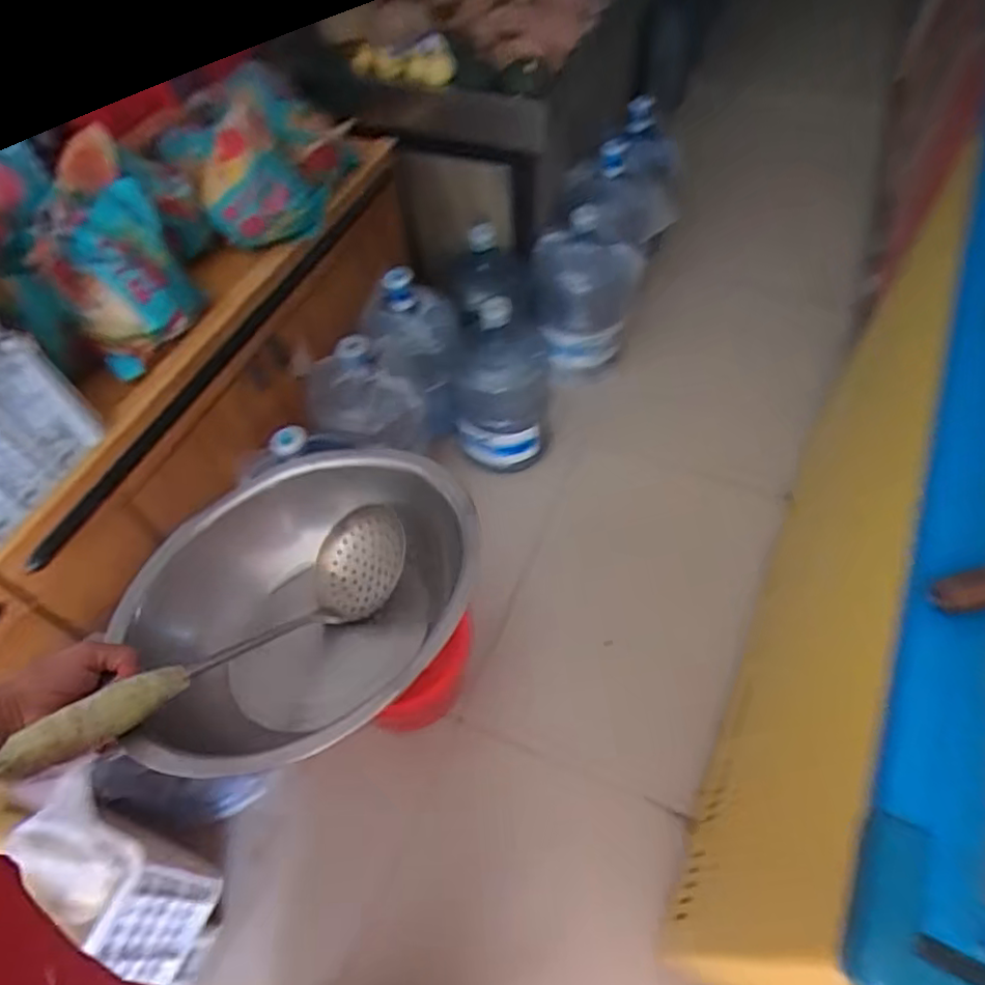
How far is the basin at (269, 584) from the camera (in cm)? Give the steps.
Endpoints: (123, 741), (476, 529)
Actual size ≈ 35.0 cm
Apparent size = √((476 − 123)² + (741 − 529)²) = 412 px
Focal length ≈ 650 px
Depth = focal length × actual size ÷ apparent size = 650 × 35.0 ÷ 412 = 55.2 cm
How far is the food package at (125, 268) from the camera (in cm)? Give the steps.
Endpoints: (60, 154), (188, 329)
Actual size ≈ 33.9 cm
Apparent size = √((188 − 60)² + (329 − 154)²) = 217 px
Depth = focal length × actual size ÷ apparent size = 650 × 33.9 ÷ 217 = 101.5 cm
